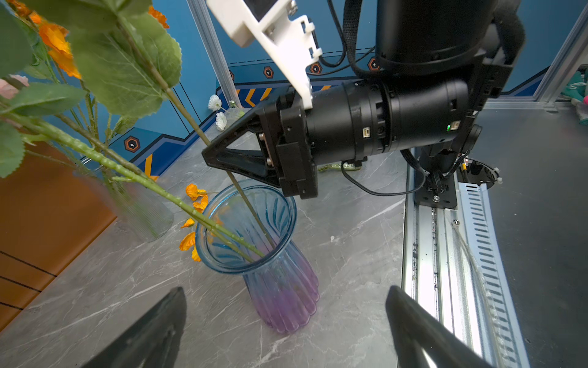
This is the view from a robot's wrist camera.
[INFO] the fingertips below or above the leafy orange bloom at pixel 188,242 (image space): below
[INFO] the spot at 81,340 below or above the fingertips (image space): below
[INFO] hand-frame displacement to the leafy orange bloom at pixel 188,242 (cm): 21.9 to the left, 24.1 down, 30.3 forward
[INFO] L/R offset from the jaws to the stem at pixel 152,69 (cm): 8.8 to the left
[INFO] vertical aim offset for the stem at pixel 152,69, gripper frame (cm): 8.8 up
